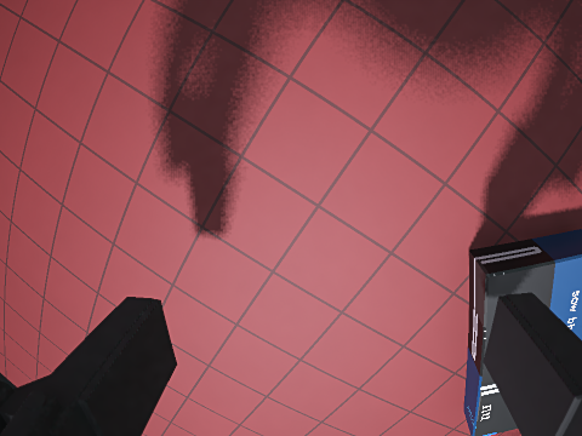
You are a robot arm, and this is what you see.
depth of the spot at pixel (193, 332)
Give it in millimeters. approx. 153 mm
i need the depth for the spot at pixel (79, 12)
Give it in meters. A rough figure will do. approx. 0.11 m
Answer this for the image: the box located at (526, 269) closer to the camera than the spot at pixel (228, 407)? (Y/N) Y
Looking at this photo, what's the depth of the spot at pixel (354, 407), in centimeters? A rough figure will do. approx. 16 cm
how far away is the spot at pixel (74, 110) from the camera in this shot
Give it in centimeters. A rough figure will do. approx. 13 cm
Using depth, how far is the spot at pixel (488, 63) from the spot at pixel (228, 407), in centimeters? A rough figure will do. approx. 19 cm
